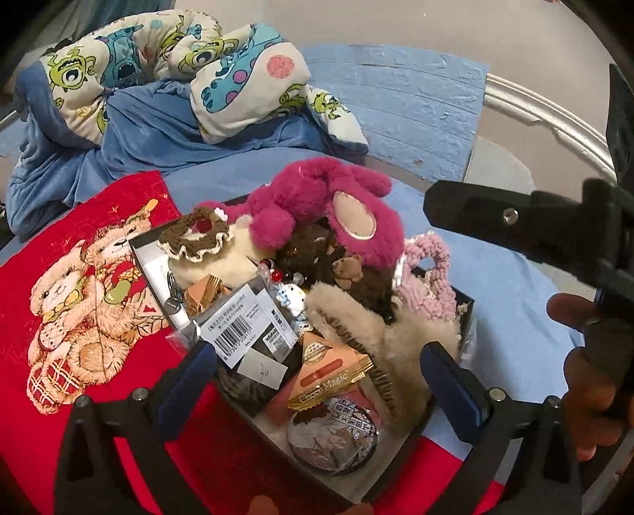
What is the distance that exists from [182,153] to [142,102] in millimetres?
246

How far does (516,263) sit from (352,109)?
0.686 m

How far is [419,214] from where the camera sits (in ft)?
1.544

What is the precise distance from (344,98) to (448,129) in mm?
388

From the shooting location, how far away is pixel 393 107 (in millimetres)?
592

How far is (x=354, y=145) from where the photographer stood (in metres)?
0.659

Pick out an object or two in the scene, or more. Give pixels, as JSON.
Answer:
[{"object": "white label", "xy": [234, 330]}, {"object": "orange wedge packet", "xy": [325, 376]}]

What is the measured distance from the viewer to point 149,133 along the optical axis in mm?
496

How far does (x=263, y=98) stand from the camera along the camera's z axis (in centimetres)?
54.0

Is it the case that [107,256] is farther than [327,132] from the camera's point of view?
No

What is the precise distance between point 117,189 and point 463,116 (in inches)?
35.26

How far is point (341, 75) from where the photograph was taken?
0.650 metres

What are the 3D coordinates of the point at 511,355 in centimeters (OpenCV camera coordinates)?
(26.5, 11.7, 23.6)

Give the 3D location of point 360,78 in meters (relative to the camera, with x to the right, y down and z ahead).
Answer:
(0.144, -0.629, 0.609)

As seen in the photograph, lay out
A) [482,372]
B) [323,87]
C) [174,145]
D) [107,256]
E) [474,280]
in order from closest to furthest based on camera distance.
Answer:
[482,372] < [107,256] < [474,280] < [174,145] < [323,87]

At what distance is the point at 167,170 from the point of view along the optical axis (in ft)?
1.814

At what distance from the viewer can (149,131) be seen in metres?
0.495

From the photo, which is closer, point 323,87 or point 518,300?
point 518,300
